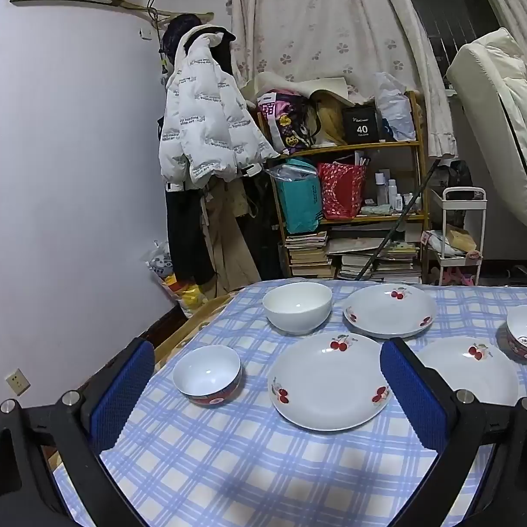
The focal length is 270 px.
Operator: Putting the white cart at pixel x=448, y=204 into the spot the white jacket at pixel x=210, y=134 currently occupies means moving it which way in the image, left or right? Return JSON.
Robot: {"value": "left"}
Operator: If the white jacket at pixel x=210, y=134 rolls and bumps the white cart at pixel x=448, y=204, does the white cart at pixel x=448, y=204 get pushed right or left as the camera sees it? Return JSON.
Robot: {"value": "right"}
